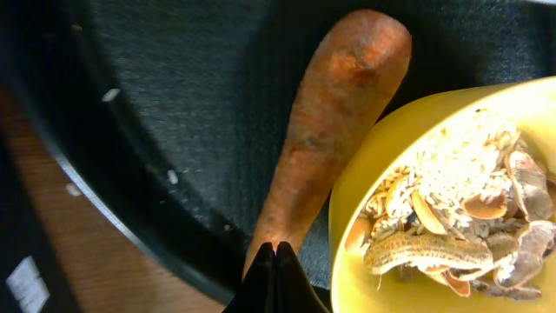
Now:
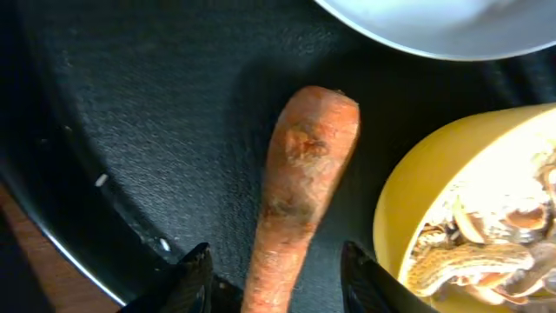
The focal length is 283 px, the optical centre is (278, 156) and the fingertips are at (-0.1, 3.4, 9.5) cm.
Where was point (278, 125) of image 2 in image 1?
[319, 52]
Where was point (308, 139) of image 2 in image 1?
[356, 65]
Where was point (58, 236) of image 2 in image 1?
[63, 153]
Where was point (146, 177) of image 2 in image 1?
[160, 99]
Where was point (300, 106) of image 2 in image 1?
[349, 28]
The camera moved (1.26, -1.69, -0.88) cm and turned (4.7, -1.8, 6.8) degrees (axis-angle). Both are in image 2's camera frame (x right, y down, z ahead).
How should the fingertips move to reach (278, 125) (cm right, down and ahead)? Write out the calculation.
Same point in image 1: (319, 52)
Lens distortion: small
Corrected for the turn = (319, 52) rotated by (-4.7, 1.8, -6.8) degrees = (316, 73)
Parallax in y = 73 - 125 = -52 px
Pixels from centre = 73 - 156 = -83 px
Depth = (focal length * move down - pixels from centre * move ahead) / parallax = (283 * (-1.69) - (-83) * (-0.88)) / (-52) = (-478.27 - 73.04) / (-52) = -551.31 / (-52) = 10.6 cm
Right of the camera = (x - centre x) * depth / focal length = (278 - 278) * 10.6 / 283 = 0.0 cm
Down from the camera = (y - centre y) * depth / focal length = (125 - 156) * 10.6 / 283 = -1.2 cm
Offset = (right, down, depth) - fingertips = (0.0, -1.2, 10.6) - (-0.1, 3.4, 9.5) = (0.1, -4.6, 1.1) cm
Would the fingertips close on that exact spot? no
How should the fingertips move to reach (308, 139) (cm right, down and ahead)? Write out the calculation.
Same point in image 1: (356, 65)
Lens distortion: small
Corrected for the turn = (356, 65) rotated by (-4.7, 1.8, -6.8) degrees = (354, 80)
Parallax in y = 80 - 139 = -59 px
Pixels from centre = 80 - 156 = -76 px
Depth = (focal length * move down - pixels from centre * move ahead) / parallax = (283 * (-1.69) - (-76) * (-0.88)) / (-59) = (-478.27 - 66.88) / (-59) = -545.15 / (-59) = 9.2 cm
Right of the camera = (x - centre x) * depth / focal length = (308 - 278) * 9.2 / 283 = 1.0 cm
Down from the camera = (y - centre y) * depth / focal length = (139 - 156) * 9.2 / 283 = -0.6 cm
Offset = (right, down, depth) - fingertips = (1.0, -0.6, 9.2) - (-0.1, 3.4, 9.5) = (1.1, -4.0, -0.3) cm
Would the fingertips close on that exact spot? no
